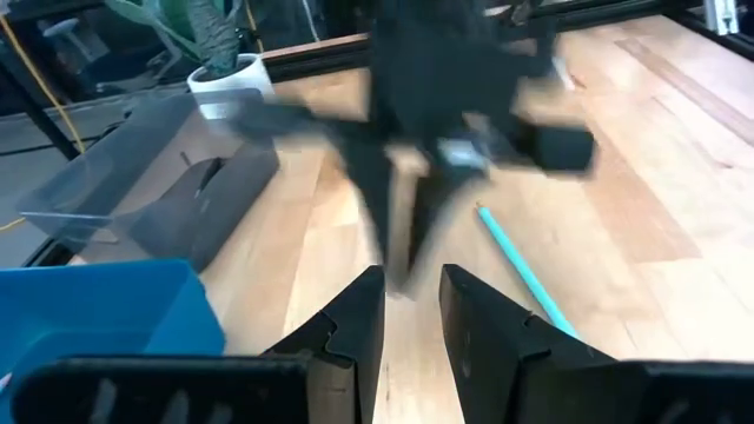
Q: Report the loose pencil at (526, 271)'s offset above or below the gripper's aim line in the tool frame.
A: down 69 mm
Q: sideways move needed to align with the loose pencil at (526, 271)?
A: right 88 mm
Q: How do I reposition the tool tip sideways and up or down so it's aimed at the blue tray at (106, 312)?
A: left 210 mm, down 105 mm
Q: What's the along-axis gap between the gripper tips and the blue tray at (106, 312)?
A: 137 mm
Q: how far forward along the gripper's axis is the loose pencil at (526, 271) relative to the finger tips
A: 135 mm
